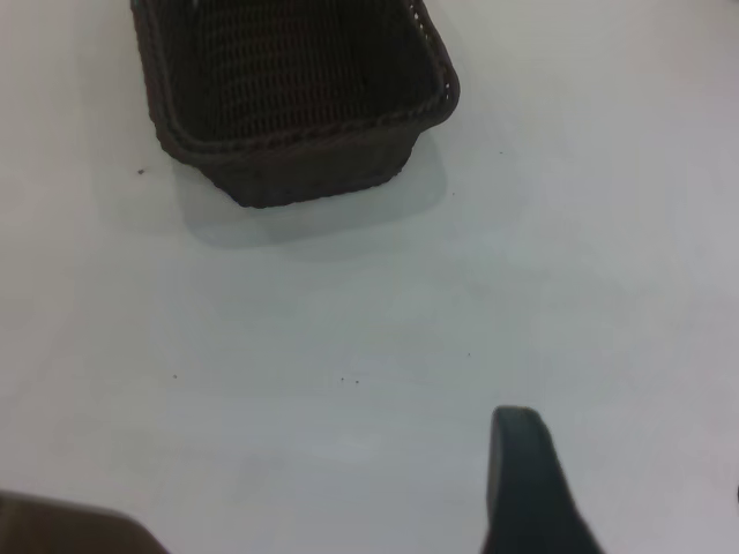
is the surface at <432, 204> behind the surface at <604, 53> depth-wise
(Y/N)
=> N
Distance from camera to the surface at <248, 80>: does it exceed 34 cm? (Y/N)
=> Y
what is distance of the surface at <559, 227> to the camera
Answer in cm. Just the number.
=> 53.2
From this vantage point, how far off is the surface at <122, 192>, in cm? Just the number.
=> 52.5
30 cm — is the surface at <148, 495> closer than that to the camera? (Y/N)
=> N
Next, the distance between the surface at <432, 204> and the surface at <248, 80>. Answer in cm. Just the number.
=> 18.8
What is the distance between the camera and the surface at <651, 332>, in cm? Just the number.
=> 49.1
